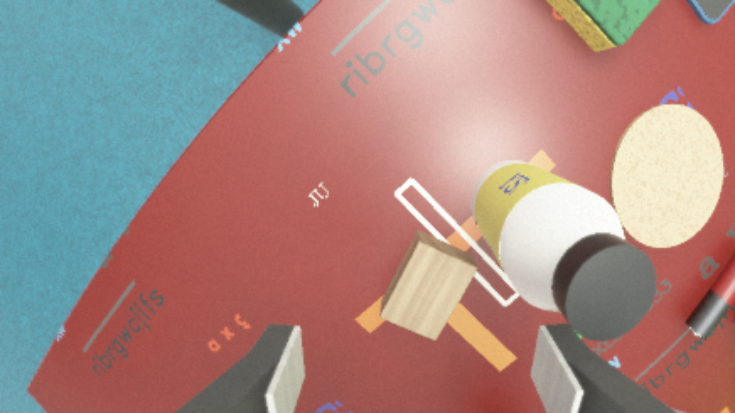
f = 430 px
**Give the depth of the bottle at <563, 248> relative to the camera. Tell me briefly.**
About 122 millimetres.

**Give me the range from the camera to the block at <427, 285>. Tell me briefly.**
The block at <427, 285> sits about 221 millimetres away.

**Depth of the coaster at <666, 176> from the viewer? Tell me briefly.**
That's 215 millimetres.

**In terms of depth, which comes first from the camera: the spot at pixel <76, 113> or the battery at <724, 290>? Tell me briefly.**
The closer one is the battery at <724, 290>.

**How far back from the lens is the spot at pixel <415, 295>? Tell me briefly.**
It's about 222 millimetres away.

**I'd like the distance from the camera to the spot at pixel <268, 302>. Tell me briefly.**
I'd estimate 256 millimetres.

